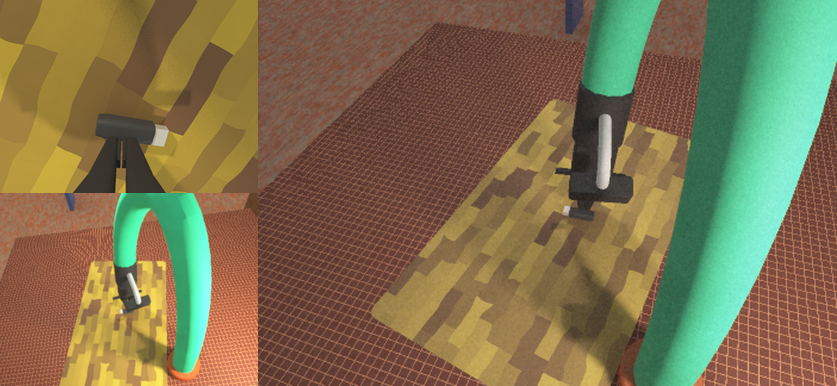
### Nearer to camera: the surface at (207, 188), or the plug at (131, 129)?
the plug at (131, 129)

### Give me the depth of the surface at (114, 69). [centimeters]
14.1 centimetres

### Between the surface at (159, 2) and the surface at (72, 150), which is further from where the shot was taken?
the surface at (72, 150)

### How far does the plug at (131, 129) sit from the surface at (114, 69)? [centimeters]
3.9 centimetres

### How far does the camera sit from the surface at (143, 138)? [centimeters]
14.5 centimetres

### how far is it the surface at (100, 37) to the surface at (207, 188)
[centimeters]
14.3 centimetres

